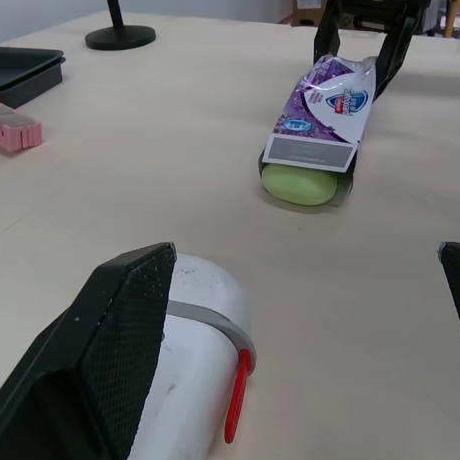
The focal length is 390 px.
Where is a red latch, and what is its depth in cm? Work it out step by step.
Location: (244, 356)
Opposite edges: (228, 443), (247, 350)
Size in pixels = √((247 - 228)² + (443 - 350)²) = 95 px
Physical size ≈ 3.5 cm
Distance = focal length × physical size / size in pixels = 390 × 3.5 / 95 = 14.4 cm
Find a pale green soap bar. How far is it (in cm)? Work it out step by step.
Location: (301, 186)
Opposite edges: (262, 180), (335, 191)
Size in pixels = √((335 - 262)² + (191 - 180)²) = 74 px
Physical size ≈ 4.9 cm
Distance = focal length × physical size / size in pixels = 390 × 4.9 / 74 = 25.8 cm
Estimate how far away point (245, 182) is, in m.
0.281
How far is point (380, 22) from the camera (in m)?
0.317
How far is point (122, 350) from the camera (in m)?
0.069
